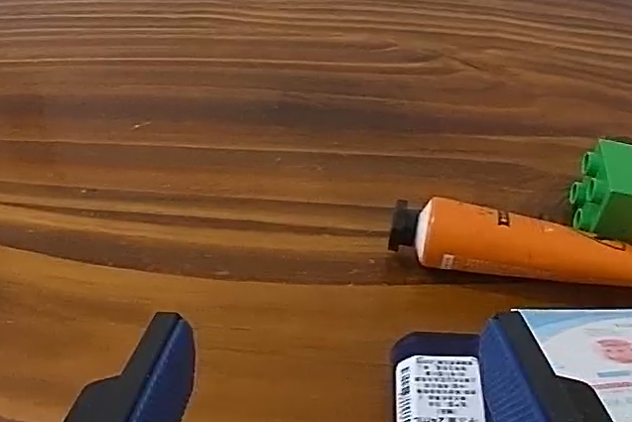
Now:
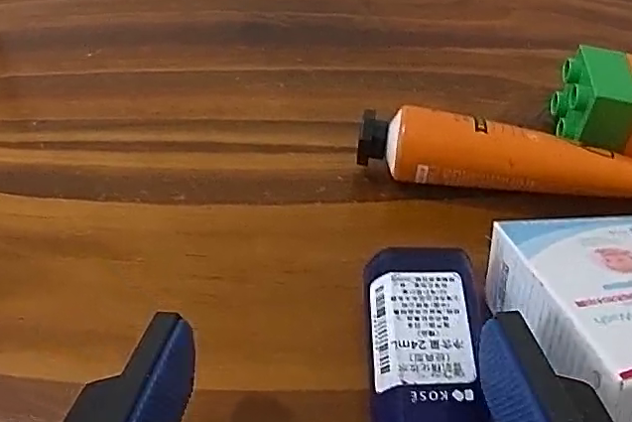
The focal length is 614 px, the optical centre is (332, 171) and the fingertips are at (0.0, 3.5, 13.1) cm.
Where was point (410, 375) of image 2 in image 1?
out of view
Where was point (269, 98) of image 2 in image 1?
[305, 180]
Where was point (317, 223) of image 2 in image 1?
[349, 304]
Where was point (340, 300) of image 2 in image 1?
[368, 377]
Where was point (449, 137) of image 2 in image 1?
[474, 229]
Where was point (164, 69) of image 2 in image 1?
[205, 145]
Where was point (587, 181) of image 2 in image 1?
[599, 272]
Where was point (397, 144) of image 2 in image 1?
[426, 234]
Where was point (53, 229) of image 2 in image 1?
[98, 295]
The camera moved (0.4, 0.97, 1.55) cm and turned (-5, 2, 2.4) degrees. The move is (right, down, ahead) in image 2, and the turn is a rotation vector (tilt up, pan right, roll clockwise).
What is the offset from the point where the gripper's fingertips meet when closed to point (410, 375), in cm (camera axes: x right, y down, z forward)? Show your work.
Match in image 1: out of view, so can't triangulate
Depth ≈ 12.6 cm
Right of the camera ≈ 1.7 cm
Down from the camera ≈ 4.4 cm
Offset = (right, down, depth) - fingertips = (1.7, 4.4, 12.6) - (0.0, 3.5, 13.1) = (1.7, 0.9, -0.5) cm
Between the fingers? yes
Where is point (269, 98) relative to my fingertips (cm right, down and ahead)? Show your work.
Match in image 1: (305, 180)
Lens distortion: small
Corrected for the turn = (305, 180) rotated by (5, -2, -2.4) degrees = (283, 128)
Disparity in y = 128 - 98 = 30 px
Pixels from centre = 128 - 171 = -43 px
Depth = (focal length × move down - pixels from centre × move ahead) / disparity = (614 × 0.97 - (-43) × 1.55) / 30 = (595.58 - (-66.65)) / 30 = 662.23 / 30 = 22.1 cm
Right of the camera = (x - centre x) × depth / focal length = (269 - 332) × 22.1 / 614 = -2.3 cm
Down from the camera = (y - centre y) × depth / focal length = (98 - 171) × 22.1 / 614 = -2.6 cm
Offset = (right, down, depth) - fingertips = (-2.3, -2.6, 22.1) - (0.0, 3.5, 13.1) = (-2.3, -6.1, 9.0) cm
Between the fingers? no
